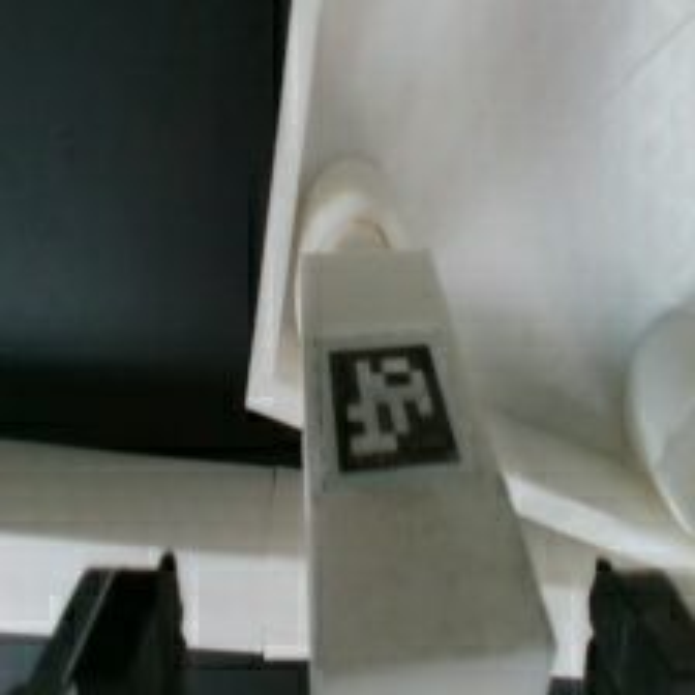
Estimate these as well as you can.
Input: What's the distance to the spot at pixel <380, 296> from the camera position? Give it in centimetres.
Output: 10.4 centimetres.
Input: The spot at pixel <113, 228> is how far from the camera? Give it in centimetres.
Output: 15.5 centimetres.
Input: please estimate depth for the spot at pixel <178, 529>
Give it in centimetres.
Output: 15.2 centimetres.
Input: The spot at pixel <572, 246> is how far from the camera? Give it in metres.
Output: 0.160 metres.
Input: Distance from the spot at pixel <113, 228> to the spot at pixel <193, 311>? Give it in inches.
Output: 1.1 inches.
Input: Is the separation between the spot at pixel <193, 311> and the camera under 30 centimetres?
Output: Yes.
